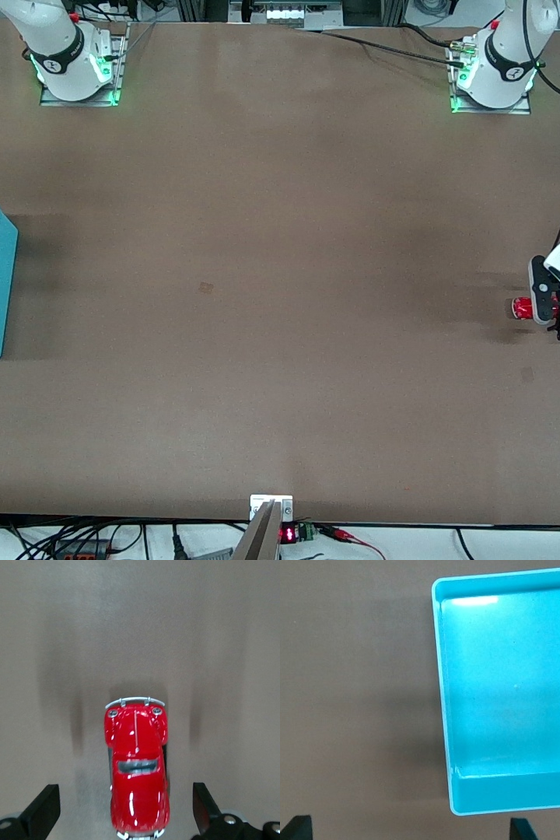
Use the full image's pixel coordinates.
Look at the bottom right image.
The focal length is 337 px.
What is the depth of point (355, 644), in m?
0.528
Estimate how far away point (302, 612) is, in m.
0.520
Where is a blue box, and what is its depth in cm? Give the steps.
Pixel: (529, 798)
Edges: (528, 571), (548, 808)
Size in pixels = sqrt((548 - 528)**2 + (808 - 571)**2) = 238 px
Physical size ~ 31.8 cm
Distance from the camera = focal length * physical size / size in pixels = 337 * 31.8 / 238 = 45.0 cm
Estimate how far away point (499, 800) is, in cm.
49.0
